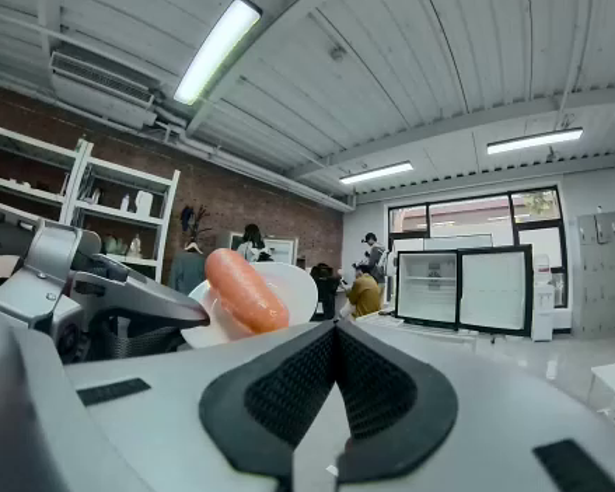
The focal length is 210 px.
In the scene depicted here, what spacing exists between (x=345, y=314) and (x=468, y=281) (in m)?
2.155

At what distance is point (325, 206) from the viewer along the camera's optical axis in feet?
15.383

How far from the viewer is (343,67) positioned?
4.905ft

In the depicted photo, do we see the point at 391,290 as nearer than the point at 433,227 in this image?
No

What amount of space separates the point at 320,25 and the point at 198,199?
2584mm

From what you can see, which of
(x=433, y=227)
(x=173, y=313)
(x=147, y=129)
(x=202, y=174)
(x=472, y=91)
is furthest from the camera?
(x=433, y=227)

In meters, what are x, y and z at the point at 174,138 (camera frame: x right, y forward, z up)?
(-1.760, 2.332, 1.322)

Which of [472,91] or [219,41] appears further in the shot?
[472,91]

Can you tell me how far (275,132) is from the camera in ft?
8.681

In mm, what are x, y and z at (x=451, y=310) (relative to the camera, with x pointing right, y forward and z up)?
(953, 1224, -465)

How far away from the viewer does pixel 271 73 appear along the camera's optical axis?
65.13 inches

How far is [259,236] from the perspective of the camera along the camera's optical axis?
260.8cm

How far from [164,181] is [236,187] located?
1359mm

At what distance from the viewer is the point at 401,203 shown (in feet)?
14.008

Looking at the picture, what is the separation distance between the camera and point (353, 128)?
2395mm

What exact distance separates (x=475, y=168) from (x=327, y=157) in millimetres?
2638

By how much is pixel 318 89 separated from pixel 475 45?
1526 mm

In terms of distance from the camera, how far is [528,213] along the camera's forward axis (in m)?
2.572

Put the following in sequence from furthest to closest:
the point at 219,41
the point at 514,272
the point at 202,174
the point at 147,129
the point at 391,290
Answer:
the point at 391,290 → the point at 202,174 → the point at 147,129 → the point at 219,41 → the point at 514,272

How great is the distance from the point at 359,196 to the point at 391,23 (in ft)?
12.802

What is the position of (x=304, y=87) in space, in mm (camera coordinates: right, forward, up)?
(-70, 1811, 1604)

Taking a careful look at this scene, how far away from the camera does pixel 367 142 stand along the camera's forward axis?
263.5 cm

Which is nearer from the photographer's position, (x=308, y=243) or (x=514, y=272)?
(x=514, y=272)
